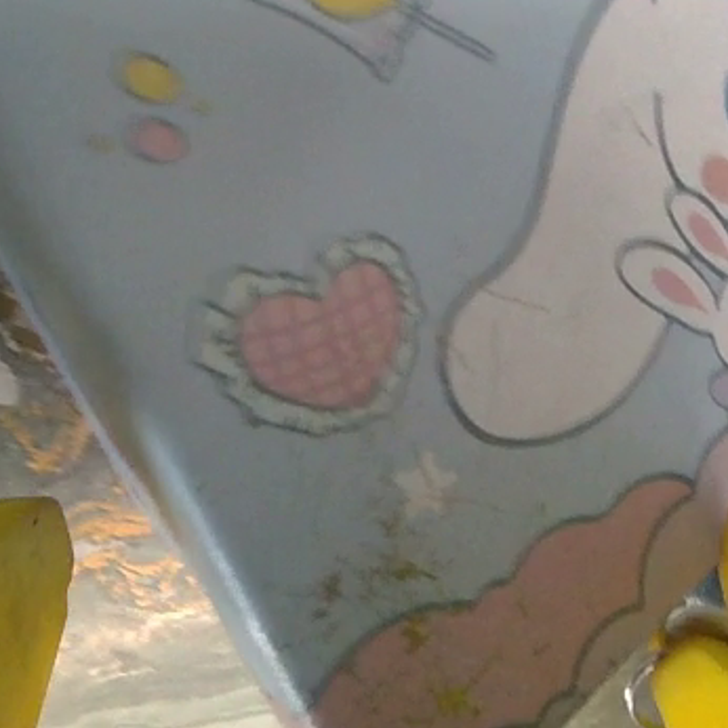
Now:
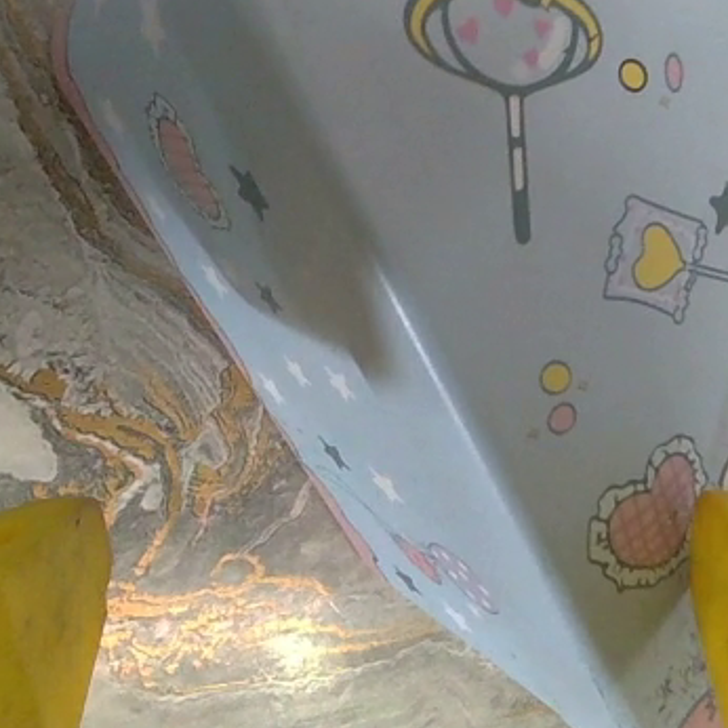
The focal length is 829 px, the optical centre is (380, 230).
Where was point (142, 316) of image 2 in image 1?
hidden
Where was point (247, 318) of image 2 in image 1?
hidden
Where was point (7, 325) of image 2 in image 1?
out of view
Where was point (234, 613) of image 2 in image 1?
hidden
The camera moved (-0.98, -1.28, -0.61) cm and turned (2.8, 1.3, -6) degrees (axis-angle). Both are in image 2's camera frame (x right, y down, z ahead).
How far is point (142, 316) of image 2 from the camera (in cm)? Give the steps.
Same point in image 1: hidden, so can't triangulate
Depth by eye ≈ 13.2 cm
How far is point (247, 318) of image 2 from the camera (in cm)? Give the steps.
Same point in image 1: hidden, so can't triangulate
Depth by eye ≈ 11.6 cm
